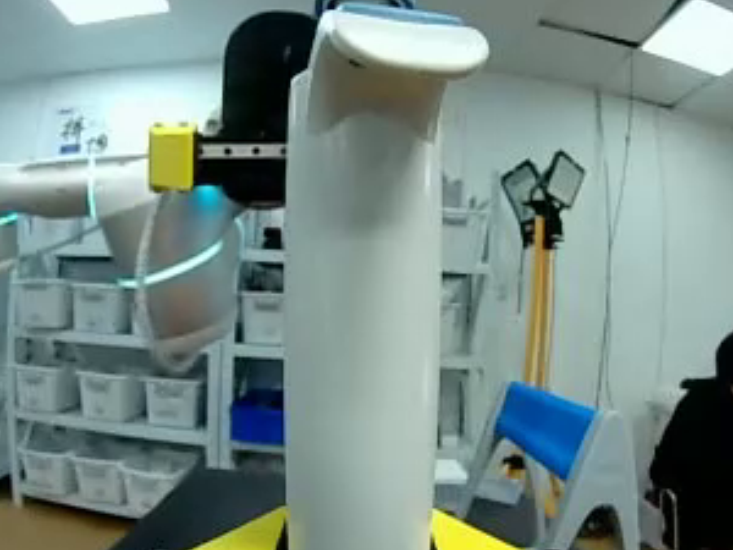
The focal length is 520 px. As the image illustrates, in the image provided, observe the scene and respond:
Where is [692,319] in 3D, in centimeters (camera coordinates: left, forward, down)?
(-206.4, 279.1, 23.0)

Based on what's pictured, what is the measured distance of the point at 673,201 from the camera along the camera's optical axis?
2.87 metres

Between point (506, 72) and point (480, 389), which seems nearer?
point (480, 389)

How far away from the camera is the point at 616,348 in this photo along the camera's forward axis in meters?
2.75

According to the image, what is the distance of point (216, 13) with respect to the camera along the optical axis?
242.5 cm

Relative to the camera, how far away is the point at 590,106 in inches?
114.40

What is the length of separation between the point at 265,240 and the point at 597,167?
198.0cm

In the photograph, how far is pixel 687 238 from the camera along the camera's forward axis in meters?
2.85

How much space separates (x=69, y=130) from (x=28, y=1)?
979 mm

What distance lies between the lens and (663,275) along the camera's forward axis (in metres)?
2.81

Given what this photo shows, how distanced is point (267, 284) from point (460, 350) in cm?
104.9

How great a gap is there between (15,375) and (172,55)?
6.724 ft

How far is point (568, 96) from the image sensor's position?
2908mm

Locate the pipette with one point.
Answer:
[355,367]

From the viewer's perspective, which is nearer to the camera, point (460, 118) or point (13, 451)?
point (13, 451)

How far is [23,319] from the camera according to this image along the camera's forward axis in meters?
2.12

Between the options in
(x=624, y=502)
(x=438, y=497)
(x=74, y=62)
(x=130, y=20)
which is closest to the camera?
(x=624, y=502)

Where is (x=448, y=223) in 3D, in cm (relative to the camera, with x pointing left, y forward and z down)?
(-36.3, 227.9, -23.2)
